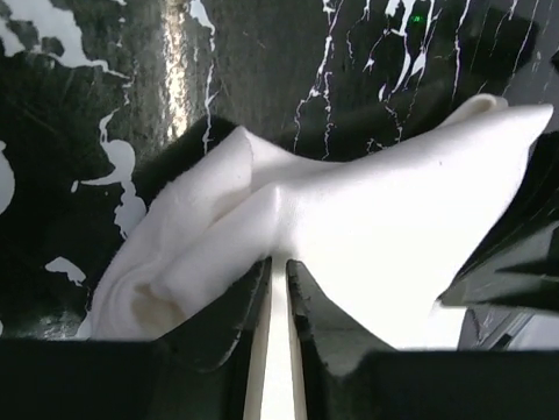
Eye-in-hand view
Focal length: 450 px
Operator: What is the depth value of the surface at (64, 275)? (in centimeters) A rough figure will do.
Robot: Somewhere near 11cm.
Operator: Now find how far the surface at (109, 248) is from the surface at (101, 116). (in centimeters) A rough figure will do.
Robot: About 3cm.
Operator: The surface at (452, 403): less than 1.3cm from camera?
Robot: no
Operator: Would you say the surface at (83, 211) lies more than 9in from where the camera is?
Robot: no
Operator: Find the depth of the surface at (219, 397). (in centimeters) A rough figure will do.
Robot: Depth: 6cm.
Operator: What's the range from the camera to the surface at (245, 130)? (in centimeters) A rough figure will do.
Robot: Roughly 13cm.
